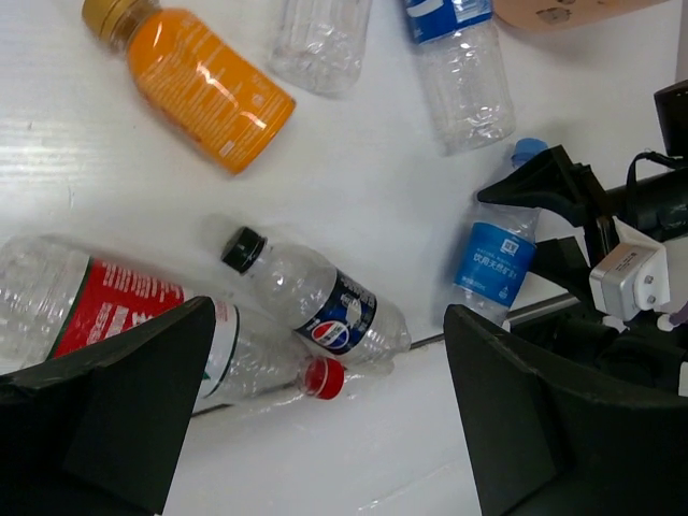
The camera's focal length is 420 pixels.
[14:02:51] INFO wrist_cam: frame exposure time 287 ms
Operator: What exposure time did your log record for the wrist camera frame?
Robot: The log recorded an exposure time of 287 ms.
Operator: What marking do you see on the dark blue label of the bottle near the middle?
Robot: A round Pepsi logo
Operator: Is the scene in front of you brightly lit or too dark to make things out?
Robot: Brightly lit
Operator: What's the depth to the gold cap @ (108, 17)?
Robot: About 21.9 cm.
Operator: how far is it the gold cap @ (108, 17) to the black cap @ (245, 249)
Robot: About 14.7 cm.
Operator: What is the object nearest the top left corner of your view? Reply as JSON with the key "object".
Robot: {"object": "orange bottle with a gold cap"}
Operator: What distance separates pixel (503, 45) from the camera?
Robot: About 42.7 cm.
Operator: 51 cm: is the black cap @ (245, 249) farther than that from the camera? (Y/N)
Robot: N.
